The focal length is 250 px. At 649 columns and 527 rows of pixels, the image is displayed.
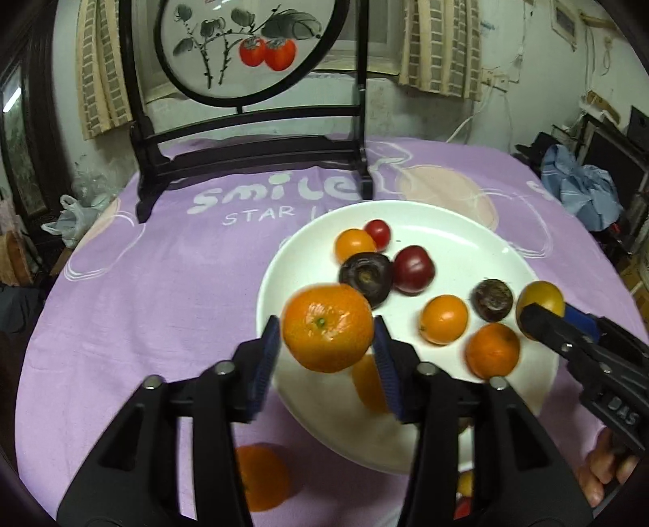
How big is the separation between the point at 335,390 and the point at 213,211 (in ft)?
0.841

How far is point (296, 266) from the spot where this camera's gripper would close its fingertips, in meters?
0.089

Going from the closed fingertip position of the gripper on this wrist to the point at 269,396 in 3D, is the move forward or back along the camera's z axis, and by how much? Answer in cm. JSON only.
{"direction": "forward", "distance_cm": 2.2}

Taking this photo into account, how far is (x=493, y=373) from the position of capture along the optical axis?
0.131 metres

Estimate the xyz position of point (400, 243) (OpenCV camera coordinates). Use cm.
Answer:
(8.0, -1.5, 25.3)

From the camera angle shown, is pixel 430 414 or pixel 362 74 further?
pixel 362 74

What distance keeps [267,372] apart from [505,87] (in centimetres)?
135.9

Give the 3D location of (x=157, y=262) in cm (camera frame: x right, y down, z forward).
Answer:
(-18.6, 0.6, 23.5)

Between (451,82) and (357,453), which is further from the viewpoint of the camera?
(451,82)

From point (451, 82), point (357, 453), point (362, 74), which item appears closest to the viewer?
point (357, 453)

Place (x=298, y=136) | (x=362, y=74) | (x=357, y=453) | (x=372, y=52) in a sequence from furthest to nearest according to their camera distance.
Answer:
(x=372, y=52) → (x=298, y=136) → (x=362, y=74) → (x=357, y=453)

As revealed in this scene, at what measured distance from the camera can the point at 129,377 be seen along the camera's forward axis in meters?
0.144

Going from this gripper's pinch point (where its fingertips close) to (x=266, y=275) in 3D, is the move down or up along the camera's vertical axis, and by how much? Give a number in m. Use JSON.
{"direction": "up", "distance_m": 0.021}

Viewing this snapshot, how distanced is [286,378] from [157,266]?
19.7cm

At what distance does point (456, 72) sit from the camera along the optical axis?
0.591 metres

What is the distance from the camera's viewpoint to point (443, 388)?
0.215ft

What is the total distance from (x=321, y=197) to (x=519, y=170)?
46.1cm

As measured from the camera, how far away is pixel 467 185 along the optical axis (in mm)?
335

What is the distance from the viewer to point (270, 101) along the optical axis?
0.801m

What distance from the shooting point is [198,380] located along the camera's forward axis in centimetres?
6.8

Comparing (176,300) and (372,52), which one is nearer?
(176,300)

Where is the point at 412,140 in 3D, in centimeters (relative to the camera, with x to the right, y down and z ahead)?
(18.3, -24.2, 45.5)

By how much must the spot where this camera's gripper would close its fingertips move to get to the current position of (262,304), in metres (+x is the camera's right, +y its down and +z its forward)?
(-0.043, -0.002, 0.039)

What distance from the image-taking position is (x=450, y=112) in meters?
0.835

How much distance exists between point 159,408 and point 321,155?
0.362 metres

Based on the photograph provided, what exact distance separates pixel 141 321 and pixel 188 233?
12.3cm

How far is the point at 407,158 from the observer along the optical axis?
1.294 feet
